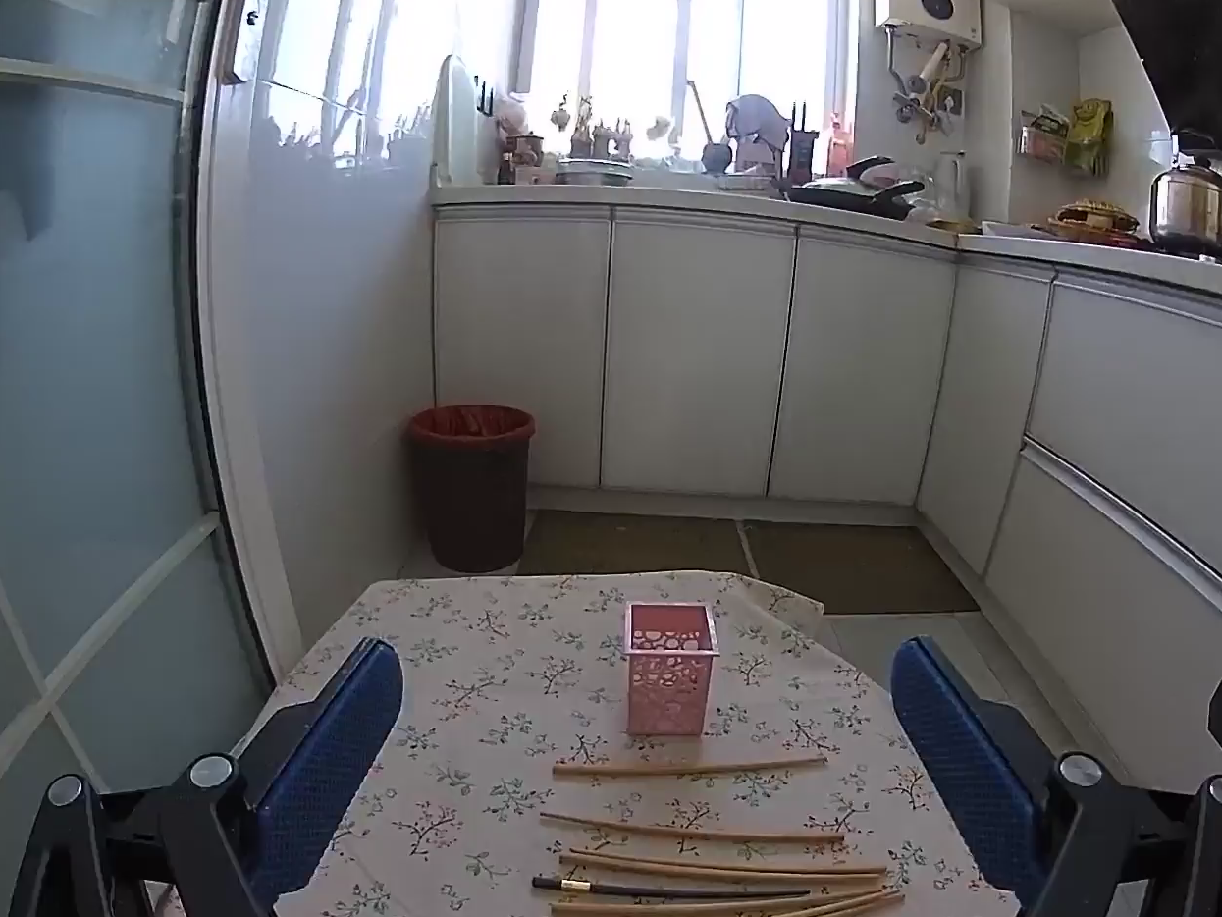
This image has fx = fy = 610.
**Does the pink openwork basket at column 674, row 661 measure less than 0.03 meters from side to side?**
no

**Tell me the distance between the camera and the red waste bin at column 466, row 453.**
1.100 meters

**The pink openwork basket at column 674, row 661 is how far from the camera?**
0.476 meters

